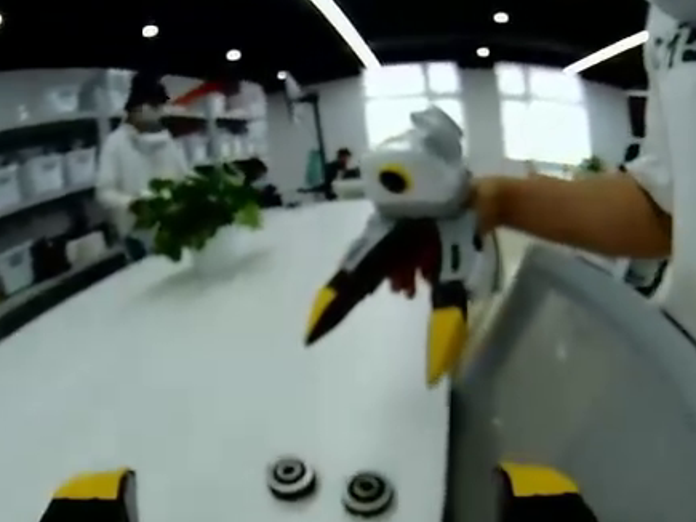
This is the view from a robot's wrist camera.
Where along the depth axis is the wheels seen at (292, 477), counting from the camera?
[A] 44 cm
[B] 24 cm
[C] 13 cm
B
Is point (314, 271) out past 40 cm from the camera?
[A] Yes
[B] No
A
Quick one: how much further out is point (258, 399) than point (413, 135)?
[A] 29 cm
[B] 14 cm
[C] 7 cm
[D] 3 cm
B
